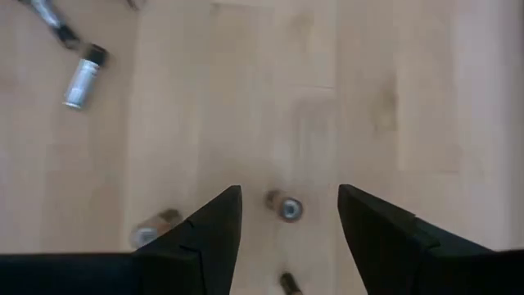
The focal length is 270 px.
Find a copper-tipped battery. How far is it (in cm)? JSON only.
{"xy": [281, 203], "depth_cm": 18.2}
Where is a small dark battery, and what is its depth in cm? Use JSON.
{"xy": [288, 283], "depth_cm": 17.5}
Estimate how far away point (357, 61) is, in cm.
20.0
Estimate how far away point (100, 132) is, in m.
0.173
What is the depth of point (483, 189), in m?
0.202
